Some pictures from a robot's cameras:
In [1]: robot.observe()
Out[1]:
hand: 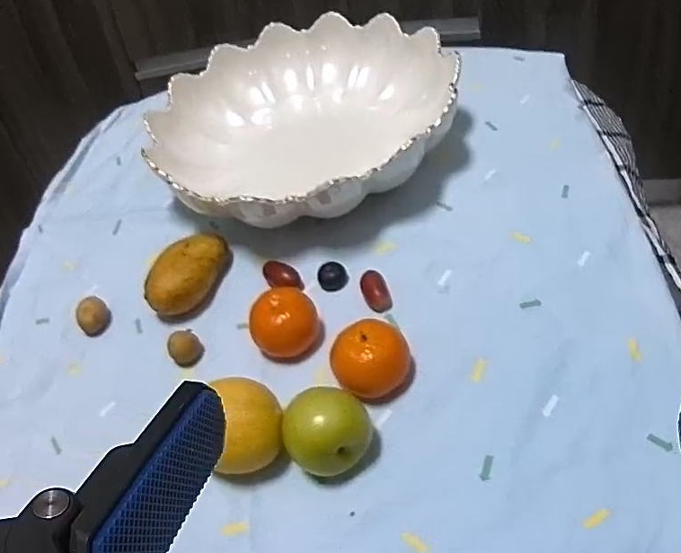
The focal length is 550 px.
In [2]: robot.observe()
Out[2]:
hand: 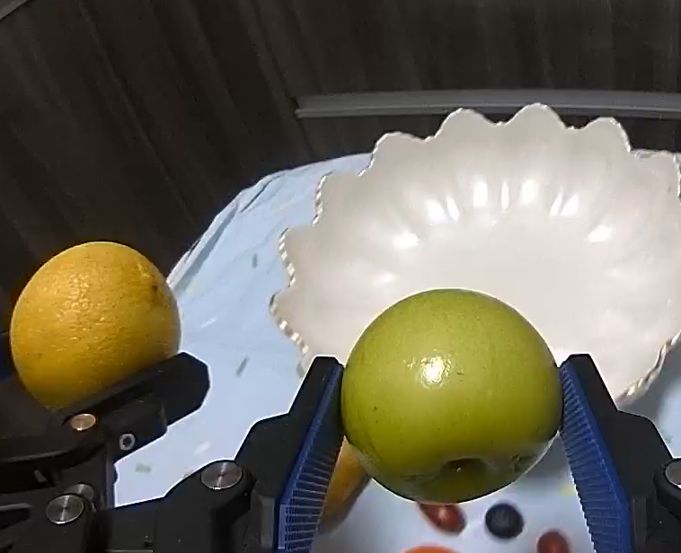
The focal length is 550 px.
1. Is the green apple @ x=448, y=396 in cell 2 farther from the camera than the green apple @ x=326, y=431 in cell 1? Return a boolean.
false
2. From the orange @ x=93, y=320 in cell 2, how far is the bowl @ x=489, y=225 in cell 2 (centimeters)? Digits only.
34.5
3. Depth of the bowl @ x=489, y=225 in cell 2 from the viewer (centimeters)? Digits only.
42.9
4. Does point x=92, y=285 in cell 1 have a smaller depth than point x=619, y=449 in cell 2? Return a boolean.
false
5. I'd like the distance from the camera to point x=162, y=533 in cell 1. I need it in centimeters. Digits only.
9.0
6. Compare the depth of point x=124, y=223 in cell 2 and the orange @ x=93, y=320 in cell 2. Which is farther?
point x=124, y=223 in cell 2
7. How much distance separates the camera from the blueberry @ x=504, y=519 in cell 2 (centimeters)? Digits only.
27.3
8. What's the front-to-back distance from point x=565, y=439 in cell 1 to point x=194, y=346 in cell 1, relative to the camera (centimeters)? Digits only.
8.8
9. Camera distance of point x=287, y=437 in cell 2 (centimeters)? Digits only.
9.2
